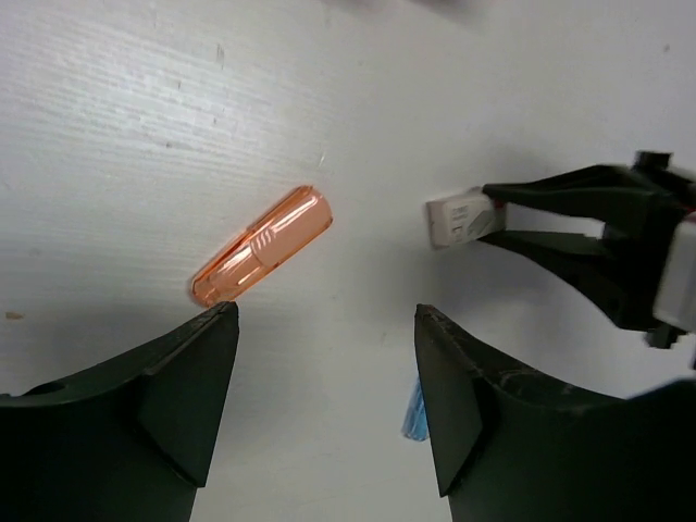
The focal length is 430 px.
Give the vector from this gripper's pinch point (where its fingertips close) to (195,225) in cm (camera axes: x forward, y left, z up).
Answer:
(6.5, 6.7, 3.7)

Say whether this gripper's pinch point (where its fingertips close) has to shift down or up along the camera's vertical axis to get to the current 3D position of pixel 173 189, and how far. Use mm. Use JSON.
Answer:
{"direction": "up", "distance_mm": 53}

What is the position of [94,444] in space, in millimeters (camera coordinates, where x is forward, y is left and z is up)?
(65, 38, -28)

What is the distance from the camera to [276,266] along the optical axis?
23.7 centimetres

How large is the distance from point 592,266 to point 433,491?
0.215 m

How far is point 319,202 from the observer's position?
9.13 inches

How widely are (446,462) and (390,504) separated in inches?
9.69

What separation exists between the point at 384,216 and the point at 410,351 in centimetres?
9.8

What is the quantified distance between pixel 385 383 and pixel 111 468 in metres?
0.236

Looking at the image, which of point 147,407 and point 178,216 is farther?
point 178,216

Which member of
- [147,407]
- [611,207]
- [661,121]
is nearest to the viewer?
[147,407]

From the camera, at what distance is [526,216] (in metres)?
0.330

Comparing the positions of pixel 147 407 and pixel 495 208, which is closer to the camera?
pixel 147 407

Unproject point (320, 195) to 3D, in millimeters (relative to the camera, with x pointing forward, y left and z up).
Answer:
(232, 11, 38)

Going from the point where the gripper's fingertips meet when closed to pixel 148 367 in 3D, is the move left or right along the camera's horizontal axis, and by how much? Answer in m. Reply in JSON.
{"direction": "left", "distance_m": 0.035}

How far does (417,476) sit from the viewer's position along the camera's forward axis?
32.2 cm

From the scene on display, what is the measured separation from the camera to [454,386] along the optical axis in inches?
3.78

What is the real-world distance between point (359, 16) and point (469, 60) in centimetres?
8.5

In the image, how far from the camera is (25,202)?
179 millimetres

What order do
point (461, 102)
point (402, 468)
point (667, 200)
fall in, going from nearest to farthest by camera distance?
1. point (667, 200)
2. point (461, 102)
3. point (402, 468)

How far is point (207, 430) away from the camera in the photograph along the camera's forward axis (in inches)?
4.65

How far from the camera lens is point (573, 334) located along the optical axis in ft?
1.279

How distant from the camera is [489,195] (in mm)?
284

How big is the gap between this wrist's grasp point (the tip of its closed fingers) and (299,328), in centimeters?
10.7

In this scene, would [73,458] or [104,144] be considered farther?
[104,144]

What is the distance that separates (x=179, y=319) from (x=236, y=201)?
0.067m

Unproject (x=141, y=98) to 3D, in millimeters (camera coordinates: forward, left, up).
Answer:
(194, 91, 76)
